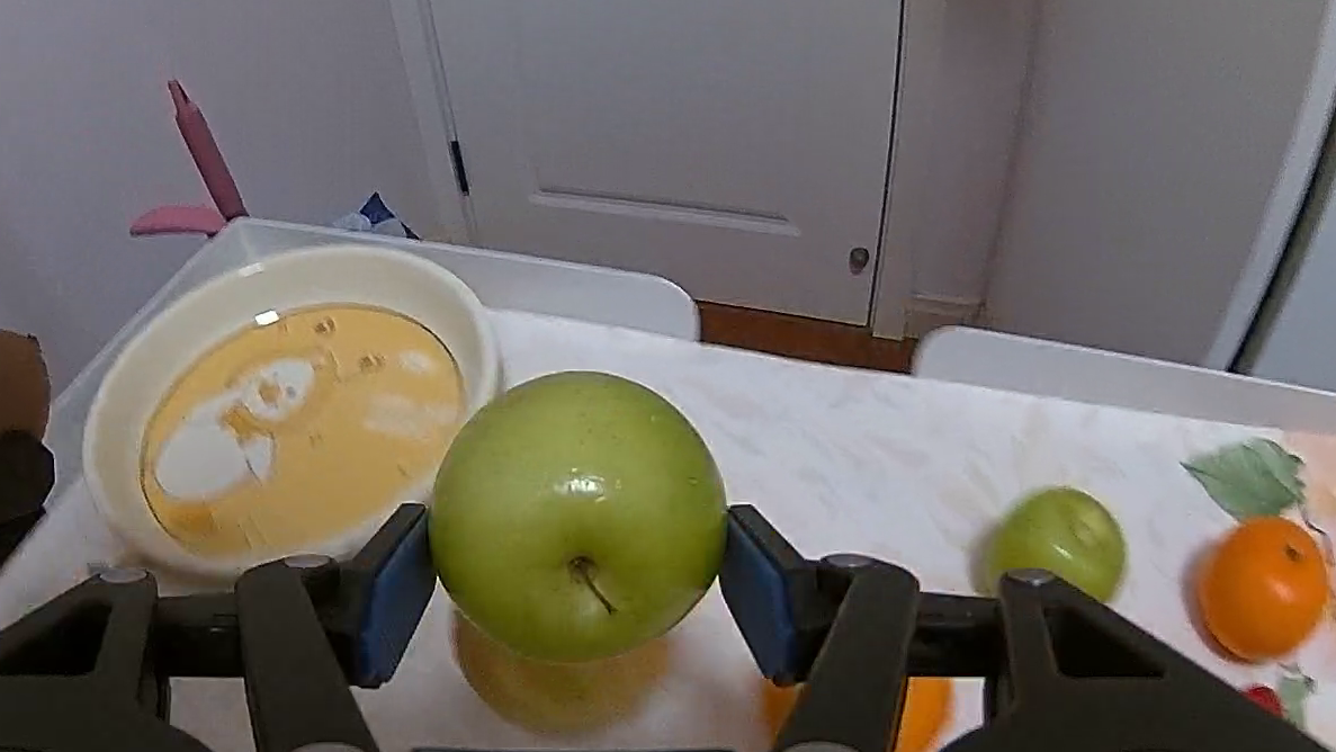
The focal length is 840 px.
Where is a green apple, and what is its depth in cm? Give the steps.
Position in the image: (574, 507)
Edges: (430, 517), (724, 517)
Size in pixels = 724 - 430 = 294 px
True size: about 4.4 cm
Depth = focal length * true size / size in pixels = 840 * 4.4 / 294 = 12.6 cm
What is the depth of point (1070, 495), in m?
0.25
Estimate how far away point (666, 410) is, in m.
0.13
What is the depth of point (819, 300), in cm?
144.6
